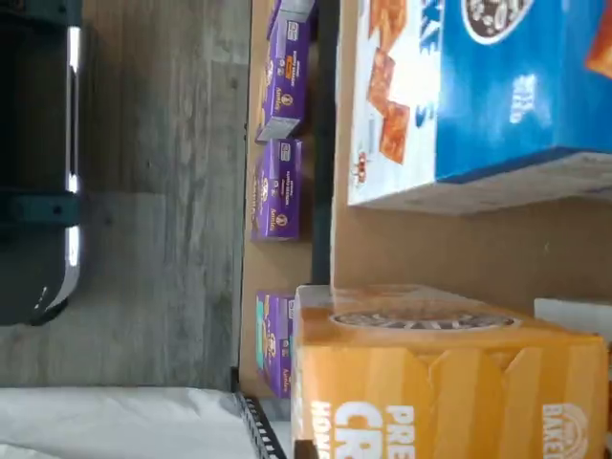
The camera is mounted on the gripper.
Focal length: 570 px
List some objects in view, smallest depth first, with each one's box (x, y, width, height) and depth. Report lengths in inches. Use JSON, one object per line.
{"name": "blue cereal box", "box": [349, 0, 263, 214], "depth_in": 8.3}
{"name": "white box", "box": [535, 298, 77, 153], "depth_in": 12.7}
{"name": "purple box", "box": [251, 140, 51, 100], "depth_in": 31.8}
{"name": "purple box", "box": [256, 17, 54, 125], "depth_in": 32.0}
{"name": "purple box", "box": [256, 292, 39, 106], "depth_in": 32.5}
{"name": "white sheet", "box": [0, 388, 255, 71], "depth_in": 37.9}

